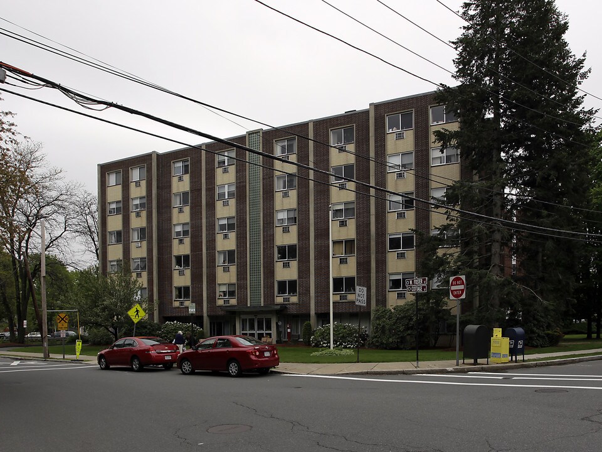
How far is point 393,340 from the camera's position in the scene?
32921 millimetres

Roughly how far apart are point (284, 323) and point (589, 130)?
24.3m

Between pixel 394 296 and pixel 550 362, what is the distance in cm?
1632

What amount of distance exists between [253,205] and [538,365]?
2757cm

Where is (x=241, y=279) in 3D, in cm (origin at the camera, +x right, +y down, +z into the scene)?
(-459, 416, 4426)

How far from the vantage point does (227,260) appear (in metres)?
45.3

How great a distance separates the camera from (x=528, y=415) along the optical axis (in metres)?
9.70

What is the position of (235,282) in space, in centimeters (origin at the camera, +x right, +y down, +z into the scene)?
(-512, 439, 4468)

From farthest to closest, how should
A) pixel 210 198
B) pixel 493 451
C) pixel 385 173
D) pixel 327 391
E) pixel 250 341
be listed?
pixel 210 198 > pixel 385 173 > pixel 250 341 > pixel 327 391 > pixel 493 451

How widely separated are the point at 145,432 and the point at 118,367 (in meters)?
17.5

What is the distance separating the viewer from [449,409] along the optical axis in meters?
10.6

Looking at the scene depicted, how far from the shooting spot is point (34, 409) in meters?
13.4

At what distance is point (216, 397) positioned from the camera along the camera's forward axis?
46.0ft

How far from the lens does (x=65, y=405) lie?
13702 mm

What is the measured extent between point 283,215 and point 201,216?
27.0ft

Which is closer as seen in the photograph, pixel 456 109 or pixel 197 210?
pixel 456 109

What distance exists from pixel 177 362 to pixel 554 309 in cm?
1903

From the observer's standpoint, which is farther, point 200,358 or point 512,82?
point 512,82

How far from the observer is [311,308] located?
4012cm

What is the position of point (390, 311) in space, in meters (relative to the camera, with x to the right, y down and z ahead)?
(5.50, 5.23, 34.54)

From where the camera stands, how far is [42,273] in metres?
35.4

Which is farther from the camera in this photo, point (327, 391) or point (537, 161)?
point (537, 161)

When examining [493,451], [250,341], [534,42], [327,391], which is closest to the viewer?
[493,451]
